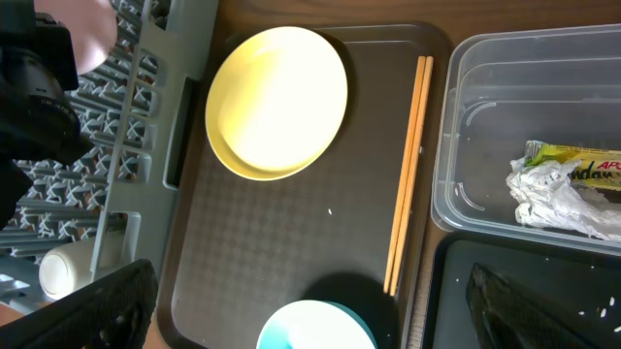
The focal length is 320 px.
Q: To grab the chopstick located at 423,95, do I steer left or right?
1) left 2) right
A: 2
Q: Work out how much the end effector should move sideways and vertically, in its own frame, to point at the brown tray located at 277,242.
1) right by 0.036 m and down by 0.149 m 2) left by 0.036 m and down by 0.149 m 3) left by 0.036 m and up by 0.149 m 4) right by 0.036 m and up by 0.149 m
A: 2
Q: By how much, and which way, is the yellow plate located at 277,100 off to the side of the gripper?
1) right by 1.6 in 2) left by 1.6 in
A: 2
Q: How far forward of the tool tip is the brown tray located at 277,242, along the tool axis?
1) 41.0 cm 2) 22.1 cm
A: 2
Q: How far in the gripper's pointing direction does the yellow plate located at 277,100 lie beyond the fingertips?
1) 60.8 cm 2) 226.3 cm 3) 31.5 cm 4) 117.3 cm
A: 3
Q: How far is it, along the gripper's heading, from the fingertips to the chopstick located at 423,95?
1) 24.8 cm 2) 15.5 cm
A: 1
